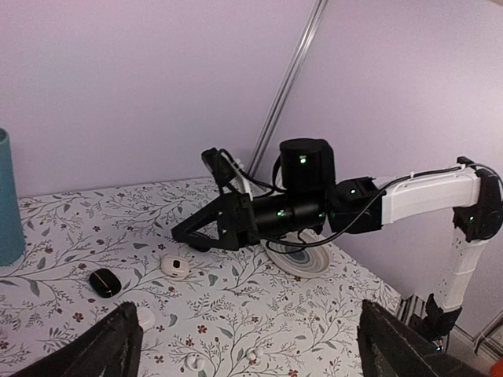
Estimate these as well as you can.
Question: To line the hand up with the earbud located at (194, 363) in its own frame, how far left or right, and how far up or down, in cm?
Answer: 8.0 centimetres left, 28.9 centimetres down

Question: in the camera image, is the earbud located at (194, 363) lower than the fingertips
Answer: yes

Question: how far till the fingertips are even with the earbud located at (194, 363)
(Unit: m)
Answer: 0.121 metres

